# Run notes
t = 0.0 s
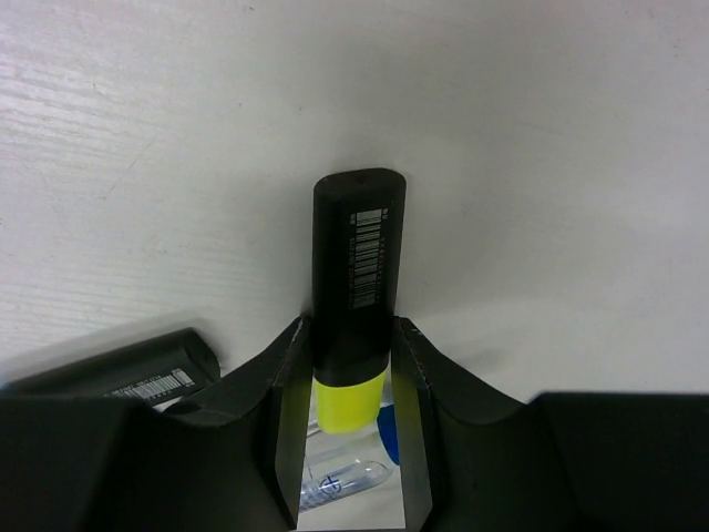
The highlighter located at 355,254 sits 113 mm from the camera.
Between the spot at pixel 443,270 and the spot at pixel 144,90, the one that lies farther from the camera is the spot at pixel 443,270.
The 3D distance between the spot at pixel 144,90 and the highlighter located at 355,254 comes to 61 mm.
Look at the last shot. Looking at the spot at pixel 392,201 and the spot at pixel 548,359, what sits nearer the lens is the spot at pixel 392,201.
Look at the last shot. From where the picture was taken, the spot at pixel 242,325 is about 145 mm away.
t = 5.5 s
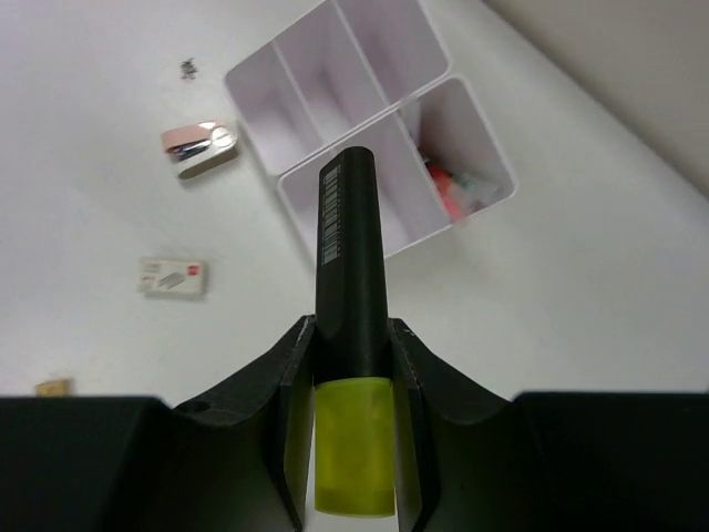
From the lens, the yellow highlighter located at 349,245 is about 129 mm away.
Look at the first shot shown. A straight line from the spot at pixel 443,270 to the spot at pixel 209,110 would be 83 mm long.
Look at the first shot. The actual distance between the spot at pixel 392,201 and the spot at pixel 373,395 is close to 77 mm.
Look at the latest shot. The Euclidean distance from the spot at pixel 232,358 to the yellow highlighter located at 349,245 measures 310 mm.
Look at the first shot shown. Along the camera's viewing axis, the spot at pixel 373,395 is 153 mm out.
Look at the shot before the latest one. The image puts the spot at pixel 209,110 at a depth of 98 mm.
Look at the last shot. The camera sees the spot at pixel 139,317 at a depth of 398 mm.
